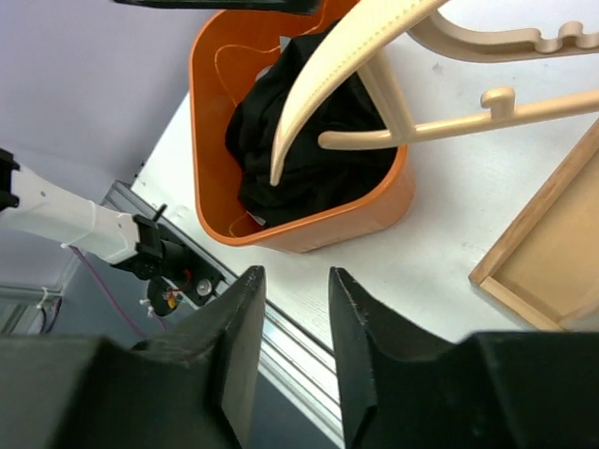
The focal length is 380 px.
Need depth of point x=541, y=85 from the camera. In centimeters, please. Digits only.

49.7

closer one? point x=419, y=176 / point x=175, y=54

point x=419, y=176

Is point x=428, y=97 nearer the camera than point x=160, y=197, or is it the reverse?

point x=428, y=97

